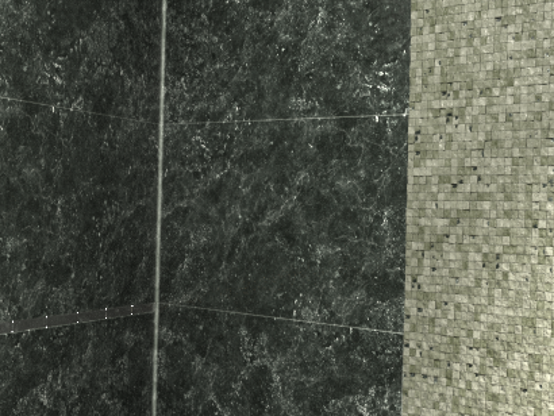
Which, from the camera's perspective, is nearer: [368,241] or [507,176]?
[507,176]

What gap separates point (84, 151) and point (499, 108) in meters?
1.20

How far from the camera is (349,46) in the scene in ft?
10.2

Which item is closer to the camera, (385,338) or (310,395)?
(385,338)

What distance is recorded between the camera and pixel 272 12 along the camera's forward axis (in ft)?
11.0

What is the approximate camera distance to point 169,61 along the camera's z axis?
12.1 ft

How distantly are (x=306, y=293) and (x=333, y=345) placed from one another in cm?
17

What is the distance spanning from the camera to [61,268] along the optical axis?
3.23 m

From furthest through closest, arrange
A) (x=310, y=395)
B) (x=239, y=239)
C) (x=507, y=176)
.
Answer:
(x=239, y=239), (x=310, y=395), (x=507, y=176)

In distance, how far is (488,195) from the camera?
8.99 ft

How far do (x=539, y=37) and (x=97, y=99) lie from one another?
4.32 ft

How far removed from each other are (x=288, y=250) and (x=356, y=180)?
32 centimetres

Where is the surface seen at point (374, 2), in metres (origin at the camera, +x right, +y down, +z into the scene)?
(0.25, -0.53, 3.04)

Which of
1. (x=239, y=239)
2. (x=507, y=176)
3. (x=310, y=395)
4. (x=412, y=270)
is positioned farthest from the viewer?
(x=239, y=239)

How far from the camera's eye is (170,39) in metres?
3.69

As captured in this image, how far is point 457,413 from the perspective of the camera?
279cm

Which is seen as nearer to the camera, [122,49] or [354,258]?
[354,258]

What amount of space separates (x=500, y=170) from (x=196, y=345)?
1245mm

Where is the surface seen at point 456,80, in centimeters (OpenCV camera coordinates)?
(43, -31, 282)

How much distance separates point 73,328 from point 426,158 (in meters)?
1.10

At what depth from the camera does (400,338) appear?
9.66 ft

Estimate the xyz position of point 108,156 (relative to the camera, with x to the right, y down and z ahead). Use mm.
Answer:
(-468, -145, 3442)

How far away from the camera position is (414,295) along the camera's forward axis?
2.91 metres
